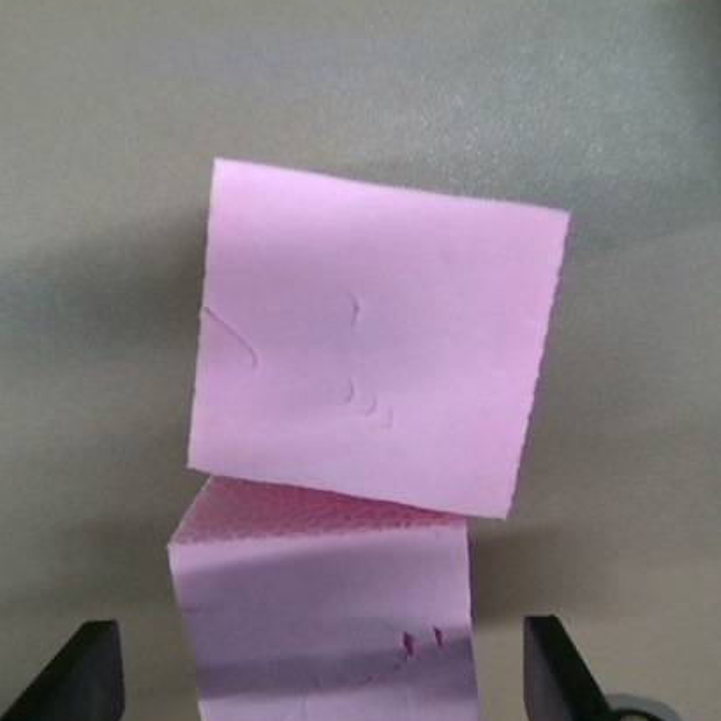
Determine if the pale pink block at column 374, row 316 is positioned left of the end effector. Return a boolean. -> false
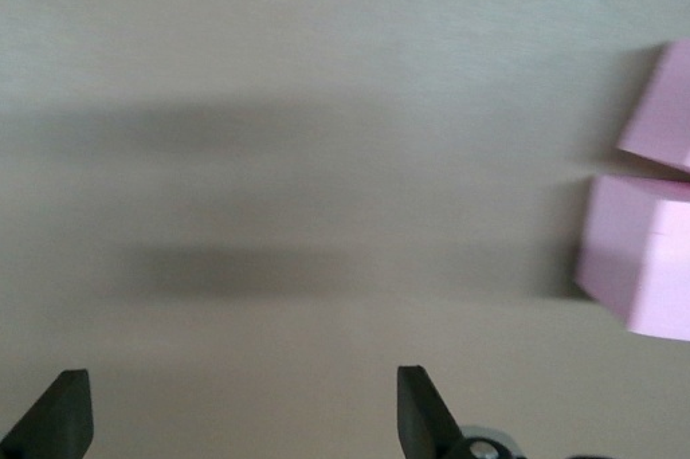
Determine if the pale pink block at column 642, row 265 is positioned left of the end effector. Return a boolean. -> false
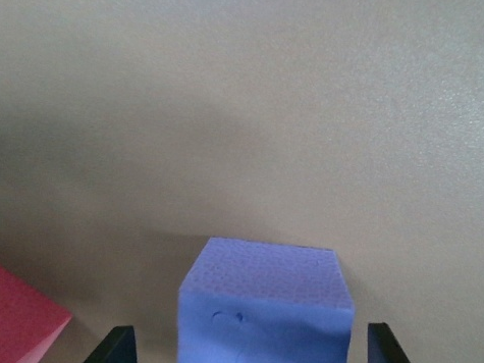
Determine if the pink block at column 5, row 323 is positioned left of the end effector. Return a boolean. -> true
